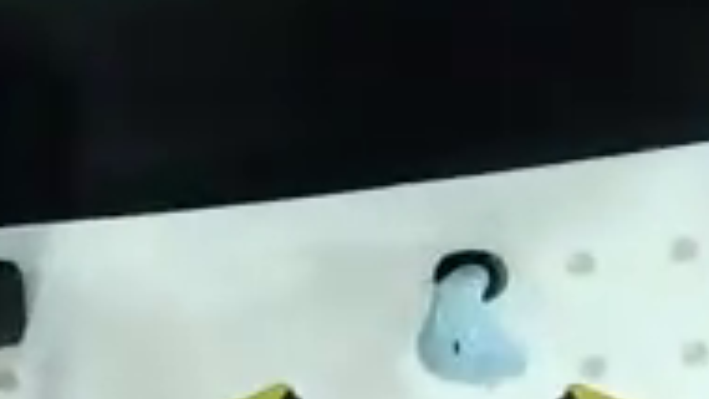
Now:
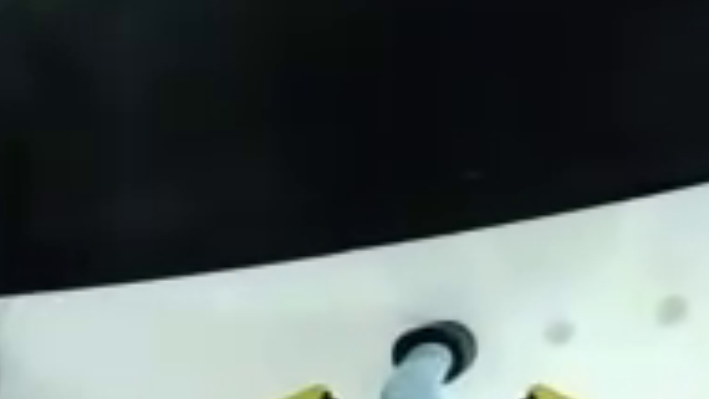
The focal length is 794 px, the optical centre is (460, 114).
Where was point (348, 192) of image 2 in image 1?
[394, 134]
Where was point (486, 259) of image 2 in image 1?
[515, 197]
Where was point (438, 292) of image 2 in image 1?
[472, 225]
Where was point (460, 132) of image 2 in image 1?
[500, 85]
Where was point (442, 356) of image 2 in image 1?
[480, 276]
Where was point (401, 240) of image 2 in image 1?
[440, 179]
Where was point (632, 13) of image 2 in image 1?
out of view
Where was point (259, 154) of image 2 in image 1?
[312, 97]
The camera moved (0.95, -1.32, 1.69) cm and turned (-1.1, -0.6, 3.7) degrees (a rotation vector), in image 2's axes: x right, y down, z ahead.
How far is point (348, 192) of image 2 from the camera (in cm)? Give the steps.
Same point in image 1: (394, 134)
Lens distortion: small
With the camera's turn undone = (394, 134) rotated by (1.1, 0.6, -3.7) degrees = (403, 123)
Shift in y = 123 - 192 = -69 px
Pixels from centre = 123 - 114 = 9 px
Depth = (focal length * move down - pixels from centre * move ahead) / shift = (794 * (-1.32) - 9 * 1.69) / (-69) = (-1048.08 - 15.21) / (-69) = -1063.29 / (-69) = 15.4 cm
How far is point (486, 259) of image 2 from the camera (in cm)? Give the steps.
Same point in image 1: (515, 197)
Lens distortion: small
With the camera's turn undone = (515, 197) rotated by (1.1, 0.6, -3.7) degrees = (528, 178)
Shift in y = 178 - 259 = -81 px
Pixels from centre = 178 - 114 = 64 px
Depth = (focal length * move down - pixels from centre * move ahead) / shift = (794 * (-1.32) - 64 * 1.69) / (-81) = (-1048.08 - 108.16) / (-81) = -1156.24 / (-81) = 14.3 cm
